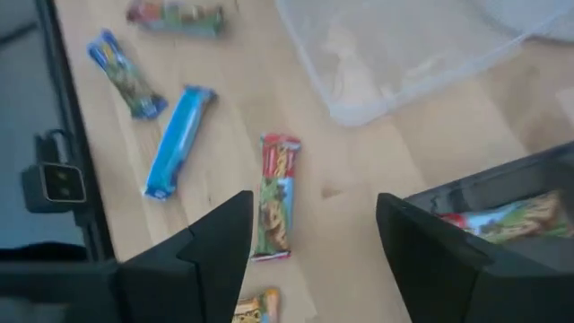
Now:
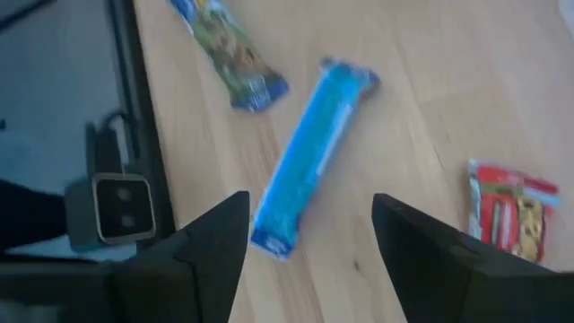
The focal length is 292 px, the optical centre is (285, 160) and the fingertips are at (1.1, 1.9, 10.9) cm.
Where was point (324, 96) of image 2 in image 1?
[183, 105]
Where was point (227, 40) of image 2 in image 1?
[126, 78]
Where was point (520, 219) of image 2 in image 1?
[277, 156]
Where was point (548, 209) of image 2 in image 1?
[291, 150]
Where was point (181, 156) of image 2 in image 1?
[103, 153]
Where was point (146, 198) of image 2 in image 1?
[78, 179]
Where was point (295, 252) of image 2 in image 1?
[171, 195]
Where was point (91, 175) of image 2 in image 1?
[39, 163]
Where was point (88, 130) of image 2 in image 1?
[35, 137]
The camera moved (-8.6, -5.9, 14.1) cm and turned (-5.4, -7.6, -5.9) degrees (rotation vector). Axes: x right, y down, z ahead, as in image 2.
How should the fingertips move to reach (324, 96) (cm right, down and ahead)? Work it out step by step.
Match in image 1: (183, 105)
Lens distortion: small
With the camera's turn undone = (183, 105) rotated by (5.4, 7.6, 5.9) degrees = (230, 70)
Shift in x = 230 - 324 = -94 px
Pixels from centre = 230 - 285 = -55 px
Depth = (focal length · move right - pixels from centre · move ahead) / shift = (292 · (-8.6) - (-55) · 14.1) / (-94) = (-2511.2 - (-775.5)) / (-94) = -1735.7 / (-94) = 18.5 cm
Right of the camera = (x - centre x) · depth / focal length = (324 - 285) · 18.5 / 292 = 2.5 cm
Down from the camera = (y - centre y) · depth / focal length = (96 - 160) · 18.5 / 292 = -4.1 cm
From the fingertips = (right, down, depth) - fingertips = (2.5, -4.1, 18.5) - (1.1, 1.9, 10.9) = (1.4, -6.0, 7.6) cm
Between the fingers? no
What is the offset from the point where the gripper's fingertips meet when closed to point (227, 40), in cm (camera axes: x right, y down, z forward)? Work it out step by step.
Match in image 1: (126, 78)
Lens distortion: small
With the camera's turn undone = (126, 78) rotated by (5.4, 7.6, 5.9) degrees = (179, 40)
Shift in x = 179 - 227 = -48 px
Pixels from centre = 179 - 285 = -106 px
Depth = (focal length · move right - pixels from centre · move ahead) / shift = (292 · (-8.6) - (-106) · 14.1) / (-48) = (-2511.2 - (-1494.6)) / (-48) = -1016.6 / (-48) = 21.2 cm
Right of the camera = (x - centre x) · depth / focal length = (227 - 285) · 21.2 / 292 = -4.2 cm
Down from the camera = (y - centre y) · depth / focal length = (40 - 160) · 21.2 / 292 = -8.7 cm
From the fingertips = (right, down, depth) - fingertips = (-4.2, -8.7, 21.2) - (1.1, 1.9, 10.9) = (-5.3, -10.6, 10.3) cm
Between the fingers? no
